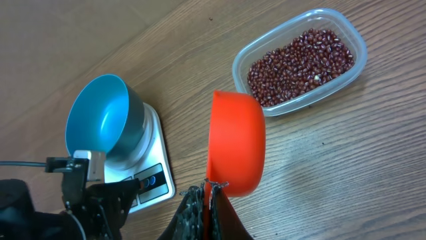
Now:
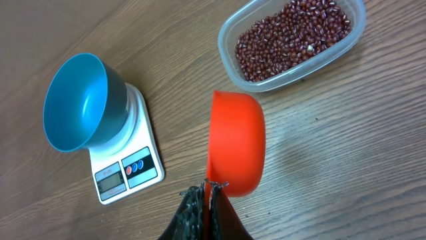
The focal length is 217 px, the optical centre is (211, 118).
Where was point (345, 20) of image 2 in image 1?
[348, 54]
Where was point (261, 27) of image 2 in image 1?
[271, 57]
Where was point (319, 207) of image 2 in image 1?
[325, 230]
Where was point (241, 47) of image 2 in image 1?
[253, 74]
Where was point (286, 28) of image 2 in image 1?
[295, 59]
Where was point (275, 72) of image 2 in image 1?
[284, 98]
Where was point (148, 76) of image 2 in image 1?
[164, 97]
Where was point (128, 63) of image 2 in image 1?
[145, 84]
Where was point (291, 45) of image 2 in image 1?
[299, 74]
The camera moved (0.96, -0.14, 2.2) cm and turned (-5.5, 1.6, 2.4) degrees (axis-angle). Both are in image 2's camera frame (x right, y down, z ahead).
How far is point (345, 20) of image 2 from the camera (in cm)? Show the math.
Match in image 1: (348, 54)
Lens distortion: small
With the camera's turn undone = (348, 54) rotated by (5.5, -1.6, -2.4) degrees = (341, 26)
Shift in y = 26 - 20 = 6 px, too small to triangulate
Depth ≈ 24.2 cm
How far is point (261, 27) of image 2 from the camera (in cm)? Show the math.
Match in image 1: (271, 57)
Lens distortion: small
With the camera's turn undone = (271, 57) rotated by (5.5, -1.6, -2.4) degrees = (263, 32)
Shift in y = 32 - 27 = 5 px, too small to triangulate
Depth ≈ 29.5 cm
